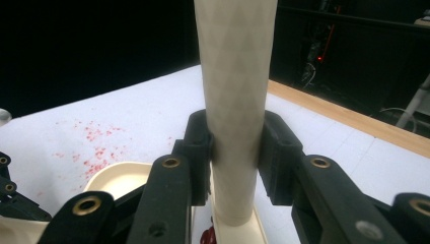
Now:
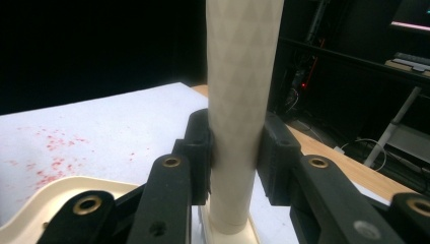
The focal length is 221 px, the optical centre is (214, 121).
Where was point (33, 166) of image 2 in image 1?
[78, 157]
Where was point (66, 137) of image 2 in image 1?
[102, 128]
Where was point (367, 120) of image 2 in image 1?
[392, 88]
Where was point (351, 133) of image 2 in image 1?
[374, 104]
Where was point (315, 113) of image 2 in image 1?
[334, 86]
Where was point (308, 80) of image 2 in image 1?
[325, 53]
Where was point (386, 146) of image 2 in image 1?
[416, 114]
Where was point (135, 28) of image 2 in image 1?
[144, 16]
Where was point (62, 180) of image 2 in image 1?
[108, 168]
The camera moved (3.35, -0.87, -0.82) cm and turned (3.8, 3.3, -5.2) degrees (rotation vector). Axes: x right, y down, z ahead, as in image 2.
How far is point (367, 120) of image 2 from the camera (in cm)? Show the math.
Same point in image 1: (392, 88)
Lens distortion: small
Corrected for the turn = (392, 88) rotated by (-3.8, -3.3, 5.2) degrees = (373, 119)
Disparity in x = 373 − 367 = 6 px, too small to triangulate
Estimated depth ≈ 144.8 cm
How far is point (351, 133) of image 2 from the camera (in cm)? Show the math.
Same point in image 1: (374, 104)
Lens distortion: small
Corrected for the turn = (374, 104) rotated by (-3.8, -3.3, 5.2) degrees = (355, 132)
Disparity in x = 355 − 351 = 4 px, too small to triangulate
Estimated depth ≈ 156.1 cm
